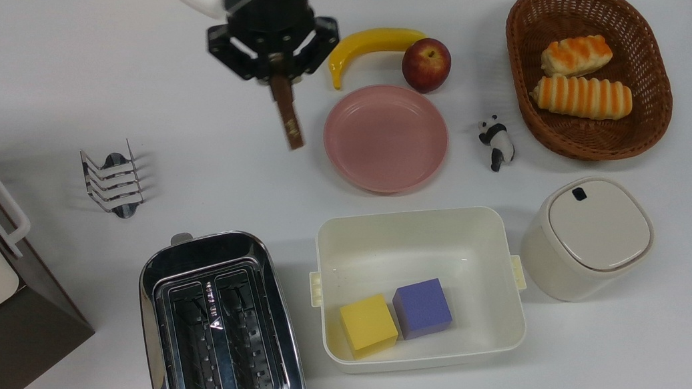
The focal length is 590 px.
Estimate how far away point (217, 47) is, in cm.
57.3
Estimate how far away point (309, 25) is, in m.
0.563
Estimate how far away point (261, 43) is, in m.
0.565
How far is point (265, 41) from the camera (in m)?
0.574
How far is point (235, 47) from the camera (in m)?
0.599
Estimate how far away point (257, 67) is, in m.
0.603
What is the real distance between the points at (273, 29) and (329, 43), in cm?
7.4
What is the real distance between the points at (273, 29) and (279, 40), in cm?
4.7
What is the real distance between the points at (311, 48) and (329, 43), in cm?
3.6
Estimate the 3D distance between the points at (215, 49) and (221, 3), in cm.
12.7
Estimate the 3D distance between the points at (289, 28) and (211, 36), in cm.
7.6
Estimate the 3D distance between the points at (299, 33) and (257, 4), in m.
0.073
